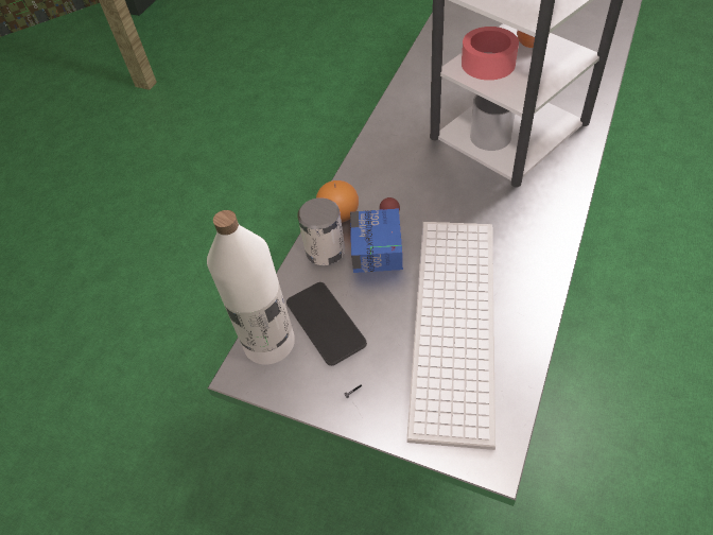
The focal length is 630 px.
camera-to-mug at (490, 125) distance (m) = 1.25
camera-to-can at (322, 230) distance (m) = 1.07
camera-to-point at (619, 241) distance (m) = 2.21
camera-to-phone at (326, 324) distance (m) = 1.07
